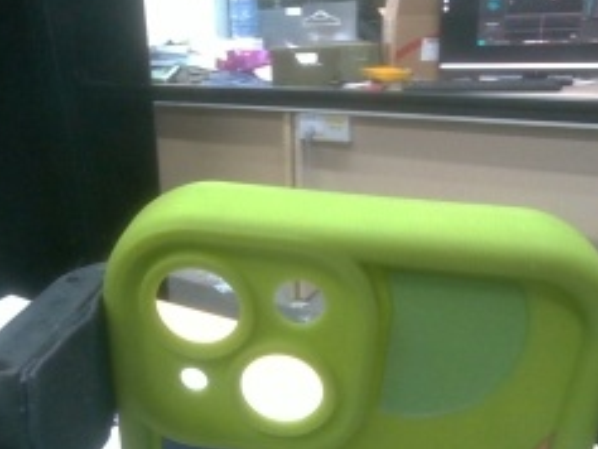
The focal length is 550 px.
- In three-dimensional space, how far apart are pixel [288, 124] and the case at [364, 392]? A rough figure will do.
- ~1.70 meters.
- The case at [364, 392] is how far from the camera? A rough figure will do.
- ~0.08 meters.
- How much distance separates the camera from pixel [324, 404]? A rough figure will do.
- ~0.08 meters.
- Compute the depth of pixel [314, 334] in camera coordinates. A rough figure will do.
- ~0.08 meters.
- Can you measure pixel [324, 404] to pixel [364, 182]? A rough figure will do.
- ~1.66 meters.
- How far off is pixel [288, 124] from whoever took this picture? A rough figure will do.
- ~1.75 meters.
- What's the z-distance of pixel [463, 182] from the camera? A rough figure will do.
- ~1.58 meters.
